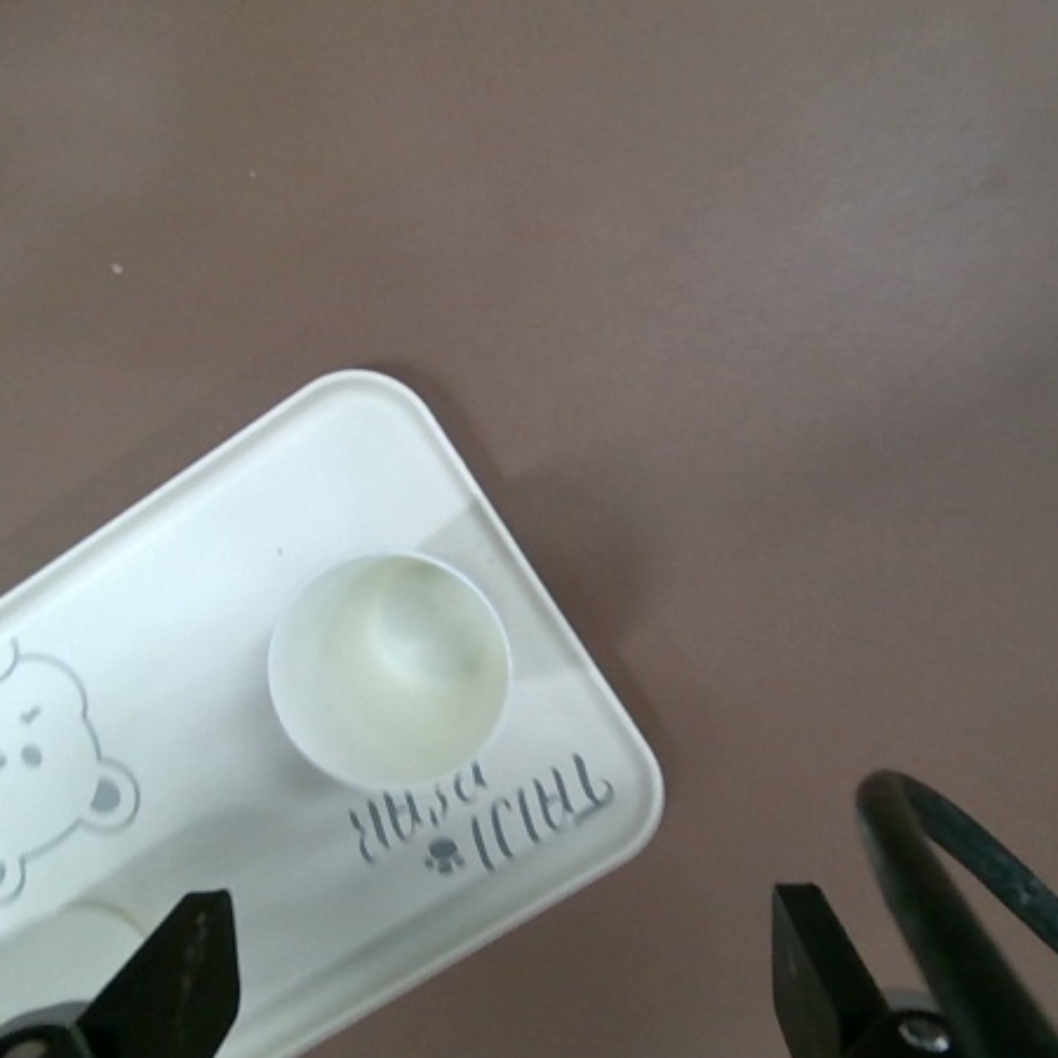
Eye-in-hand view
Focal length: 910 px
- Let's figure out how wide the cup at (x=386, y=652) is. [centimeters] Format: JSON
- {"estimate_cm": 9.5}
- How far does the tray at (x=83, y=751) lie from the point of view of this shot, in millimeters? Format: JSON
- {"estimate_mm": 371}
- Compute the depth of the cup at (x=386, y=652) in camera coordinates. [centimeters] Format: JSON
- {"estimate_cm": 36.1}
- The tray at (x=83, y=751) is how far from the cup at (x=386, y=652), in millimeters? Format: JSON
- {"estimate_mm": 134}
